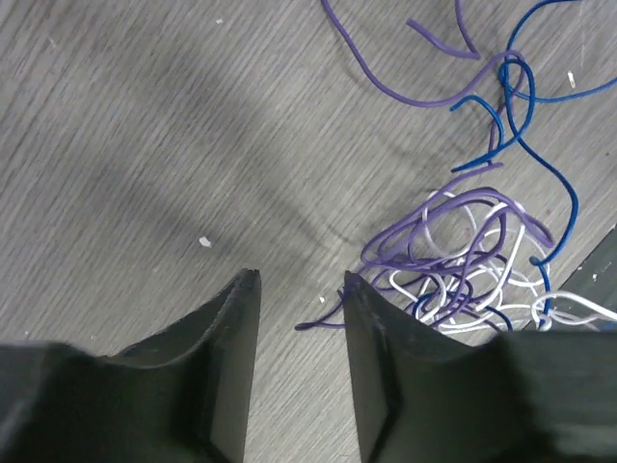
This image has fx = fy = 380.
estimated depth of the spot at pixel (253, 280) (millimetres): 131
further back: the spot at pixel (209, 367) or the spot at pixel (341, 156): spot at pixel (341, 156)
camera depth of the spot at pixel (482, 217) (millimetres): 192
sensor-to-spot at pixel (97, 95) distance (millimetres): 128
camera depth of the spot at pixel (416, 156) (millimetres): 170
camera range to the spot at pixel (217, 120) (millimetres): 141
